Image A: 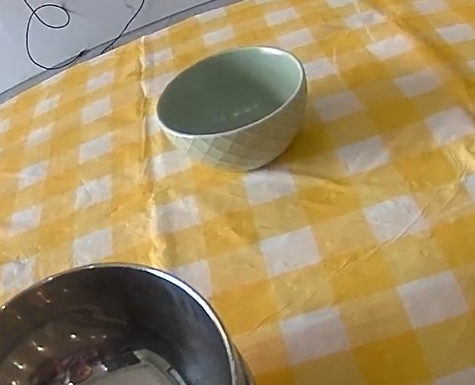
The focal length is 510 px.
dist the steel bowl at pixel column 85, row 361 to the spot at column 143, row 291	0.038 m
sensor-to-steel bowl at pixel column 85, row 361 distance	0.178 m
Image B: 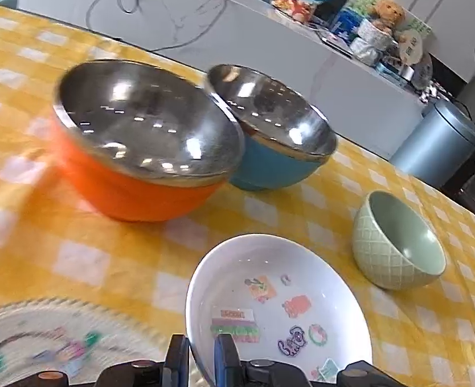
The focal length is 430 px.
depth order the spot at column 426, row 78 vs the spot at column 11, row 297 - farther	the spot at column 426, row 78
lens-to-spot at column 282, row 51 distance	1.479 m
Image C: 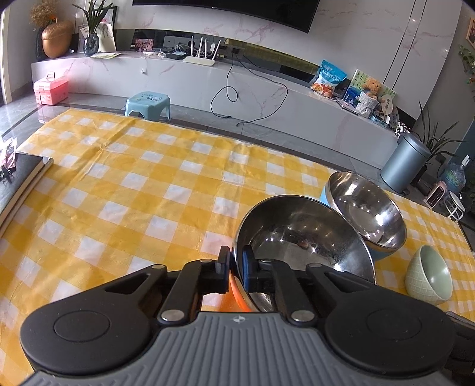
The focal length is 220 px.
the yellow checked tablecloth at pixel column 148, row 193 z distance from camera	0.254 m
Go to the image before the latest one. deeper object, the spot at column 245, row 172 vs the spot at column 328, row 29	the spot at column 328, row 29
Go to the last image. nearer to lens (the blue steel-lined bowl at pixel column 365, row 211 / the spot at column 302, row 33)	the blue steel-lined bowl at pixel column 365, row 211
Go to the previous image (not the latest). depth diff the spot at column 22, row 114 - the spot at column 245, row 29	-1.118 m
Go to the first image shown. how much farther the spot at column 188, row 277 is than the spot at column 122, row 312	0.120 m
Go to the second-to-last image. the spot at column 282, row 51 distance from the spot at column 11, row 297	1.431 m
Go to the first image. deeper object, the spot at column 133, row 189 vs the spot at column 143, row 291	the spot at column 133, row 189
